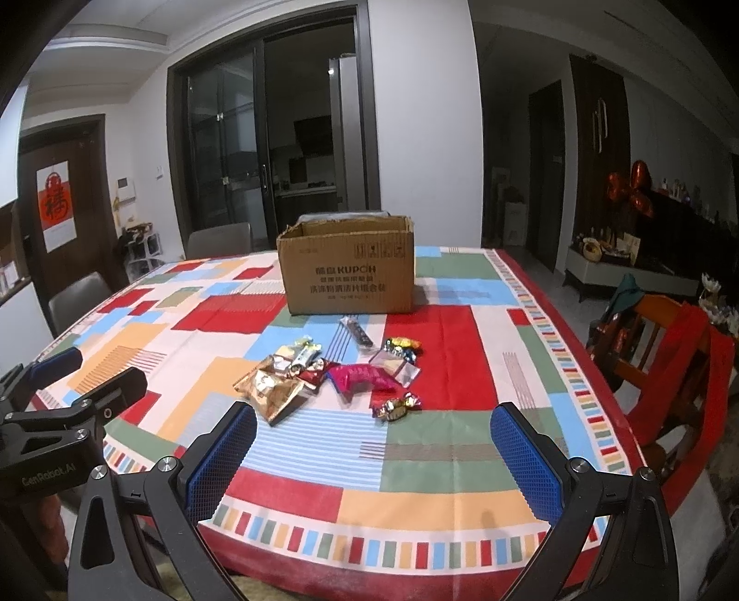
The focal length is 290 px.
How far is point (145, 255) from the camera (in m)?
1.71
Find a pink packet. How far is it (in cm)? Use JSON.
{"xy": [365, 377], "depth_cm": 33.9}
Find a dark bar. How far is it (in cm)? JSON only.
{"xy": [357, 330], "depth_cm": 44.5}
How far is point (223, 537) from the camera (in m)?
0.18
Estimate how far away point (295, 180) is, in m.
3.78
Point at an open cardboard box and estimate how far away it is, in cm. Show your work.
Location: (348, 268)
Edge pixels: (279, 266), (414, 261)
Size in the image = sqrt((414 - 279)^2 + (266 - 261)^2) = 135 px
Real size: about 23.4 cm
Depth = focal length * real size / size in the image = 290 * 23.4 / 135 = 50.3 cm
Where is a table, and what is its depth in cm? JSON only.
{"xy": [462, 444], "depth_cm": 26.9}
